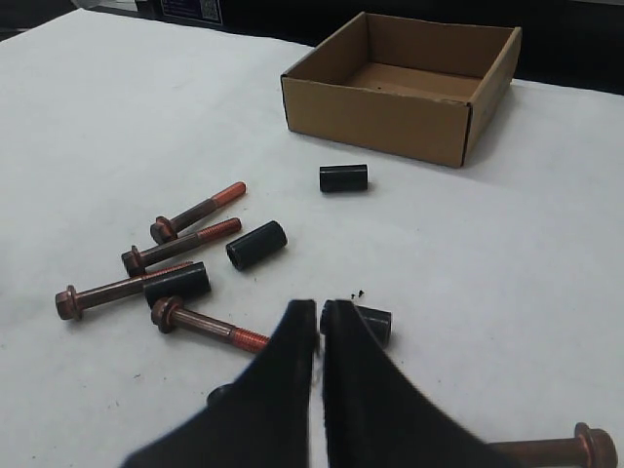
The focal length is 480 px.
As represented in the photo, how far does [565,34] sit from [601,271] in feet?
0.933

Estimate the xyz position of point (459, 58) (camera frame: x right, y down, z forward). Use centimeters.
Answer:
(12.8, -13.7, 43.2)

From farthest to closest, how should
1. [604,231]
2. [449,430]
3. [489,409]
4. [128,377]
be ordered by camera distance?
[604,231]
[128,377]
[489,409]
[449,430]

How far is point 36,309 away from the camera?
268 millimetres

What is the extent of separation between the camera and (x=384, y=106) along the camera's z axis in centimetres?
33.5

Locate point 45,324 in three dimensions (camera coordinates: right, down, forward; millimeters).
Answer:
(-146, 61, 259)

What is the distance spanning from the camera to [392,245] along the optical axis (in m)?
0.284

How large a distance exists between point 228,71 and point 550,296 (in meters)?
0.382

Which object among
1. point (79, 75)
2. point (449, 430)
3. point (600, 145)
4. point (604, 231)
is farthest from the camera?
point (79, 75)

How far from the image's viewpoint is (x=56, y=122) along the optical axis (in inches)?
17.45

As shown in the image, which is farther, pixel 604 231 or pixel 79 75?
pixel 79 75

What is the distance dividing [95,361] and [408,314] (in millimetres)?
158

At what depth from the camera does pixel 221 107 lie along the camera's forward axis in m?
0.439

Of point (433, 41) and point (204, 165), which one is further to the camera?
point (433, 41)

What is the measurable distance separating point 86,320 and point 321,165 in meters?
0.184

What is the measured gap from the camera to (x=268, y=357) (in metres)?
0.092

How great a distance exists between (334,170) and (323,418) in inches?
6.53

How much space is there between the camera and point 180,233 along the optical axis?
30.8 cm

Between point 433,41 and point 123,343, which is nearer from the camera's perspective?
point 123,343

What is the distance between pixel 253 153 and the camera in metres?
0.374

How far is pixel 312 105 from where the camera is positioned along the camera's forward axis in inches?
14.25

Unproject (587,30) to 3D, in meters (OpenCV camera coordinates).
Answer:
(0.245, -0.164, 0.436)

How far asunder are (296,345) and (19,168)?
14.85 inches
